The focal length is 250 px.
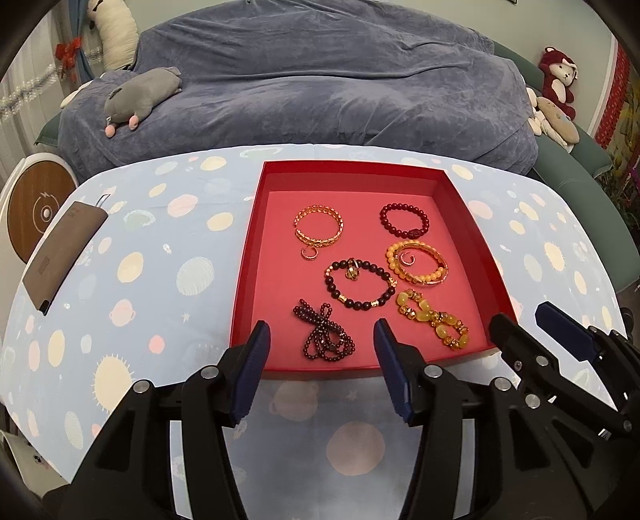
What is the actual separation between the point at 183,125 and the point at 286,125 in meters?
0.38

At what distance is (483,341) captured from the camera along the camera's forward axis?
20.5cm

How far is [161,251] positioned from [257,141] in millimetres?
622

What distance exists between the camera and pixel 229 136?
722 mm

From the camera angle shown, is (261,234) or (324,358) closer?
(324,358)

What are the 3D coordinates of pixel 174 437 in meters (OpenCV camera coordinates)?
(-0.128, 0.155, 0.145)

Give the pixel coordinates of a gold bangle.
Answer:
[318, 242]

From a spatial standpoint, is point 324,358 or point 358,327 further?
point 358,327

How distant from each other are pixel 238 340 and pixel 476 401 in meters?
0.16

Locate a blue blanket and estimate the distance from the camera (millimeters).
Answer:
(320,80), 816 millimeters

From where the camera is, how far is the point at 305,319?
0.21 m

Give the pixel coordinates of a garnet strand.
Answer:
[325, 340]

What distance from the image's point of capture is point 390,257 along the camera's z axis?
0.842 feet

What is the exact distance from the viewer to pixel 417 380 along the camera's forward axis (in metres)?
0.07

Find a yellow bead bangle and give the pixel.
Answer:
(424,277)

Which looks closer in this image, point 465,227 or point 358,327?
point 358,327

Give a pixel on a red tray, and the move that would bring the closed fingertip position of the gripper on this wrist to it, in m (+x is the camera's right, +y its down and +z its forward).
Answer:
[248,255], offset (-0.063, -0.039, 0.079)

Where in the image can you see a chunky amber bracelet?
(436,319)

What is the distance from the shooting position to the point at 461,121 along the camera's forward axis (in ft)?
2.41

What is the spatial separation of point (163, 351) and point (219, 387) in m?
0.17

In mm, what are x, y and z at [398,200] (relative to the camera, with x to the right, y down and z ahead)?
(107, -83, 320)

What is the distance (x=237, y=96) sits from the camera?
29.01 inches

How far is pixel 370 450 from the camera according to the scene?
0.15 m
